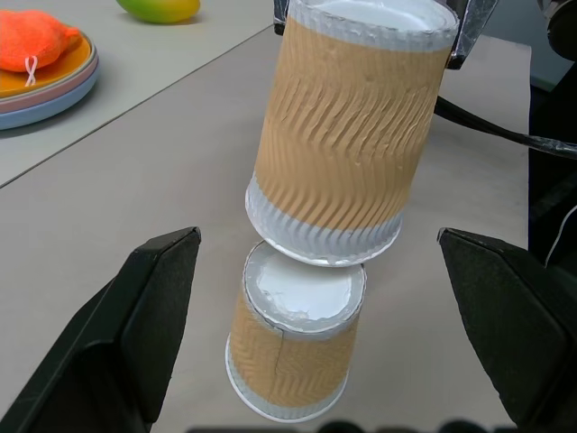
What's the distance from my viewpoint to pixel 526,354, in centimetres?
6.7
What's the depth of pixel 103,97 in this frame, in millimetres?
373
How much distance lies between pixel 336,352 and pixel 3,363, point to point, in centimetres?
18.0
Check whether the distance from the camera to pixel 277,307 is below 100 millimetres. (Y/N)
N
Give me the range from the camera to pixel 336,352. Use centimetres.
15.0
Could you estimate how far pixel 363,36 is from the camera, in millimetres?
89
